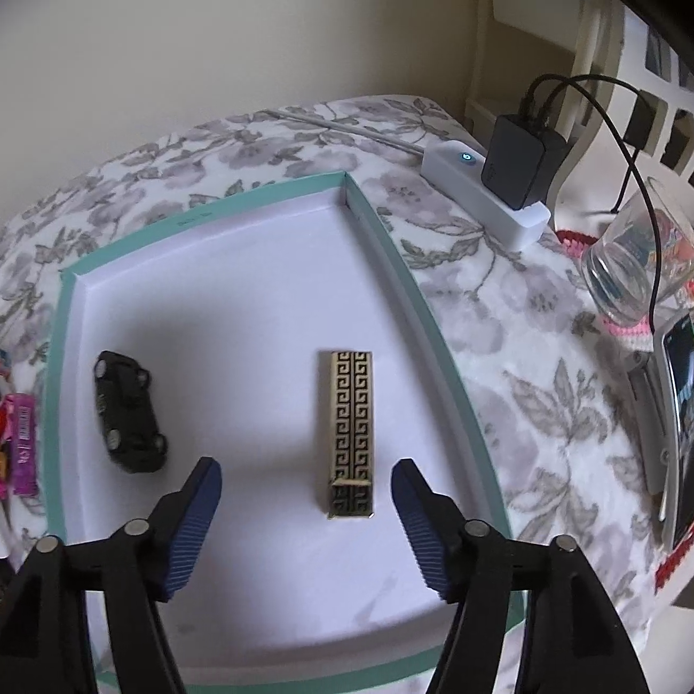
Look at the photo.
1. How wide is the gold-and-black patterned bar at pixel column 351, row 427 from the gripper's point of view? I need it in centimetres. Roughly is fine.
2 centimetres, roughly.
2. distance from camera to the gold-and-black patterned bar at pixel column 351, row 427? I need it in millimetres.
Approximately 150 millimetres.
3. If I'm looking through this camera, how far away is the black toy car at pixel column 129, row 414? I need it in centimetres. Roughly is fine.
About 16 centimetres.
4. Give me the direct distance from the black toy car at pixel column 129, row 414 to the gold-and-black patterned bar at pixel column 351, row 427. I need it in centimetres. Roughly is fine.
I get 12 centimetres.
